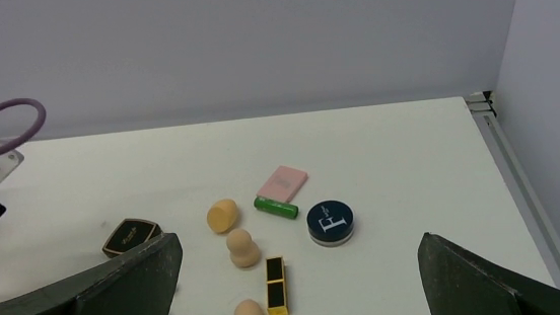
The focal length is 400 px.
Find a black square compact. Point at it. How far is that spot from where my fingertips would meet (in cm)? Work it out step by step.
Where the fingertips would meet: at (296, 241), depth ≈ 14.9 cm
Black square compact: at (131, 236), depth ≈ 58.0 cm
Ahead = object depth − fingertip depth = 58.0 − 14.9 = 43.1 cm
Right of the fingertips ≈ -24.1 cm
Down from the fingertips ≈ 5.3 cm
Distance = √(ahead² + right² + down²) = √(43.1² + (-24.1)² + 5.3²) = 49.7 cm
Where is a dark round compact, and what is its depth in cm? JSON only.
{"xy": [331, 222], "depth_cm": 53.4}
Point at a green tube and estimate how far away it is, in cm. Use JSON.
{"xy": [276, 208], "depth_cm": 58.4}
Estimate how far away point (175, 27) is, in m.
0.691
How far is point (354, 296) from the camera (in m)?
0.479
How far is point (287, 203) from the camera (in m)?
0.604
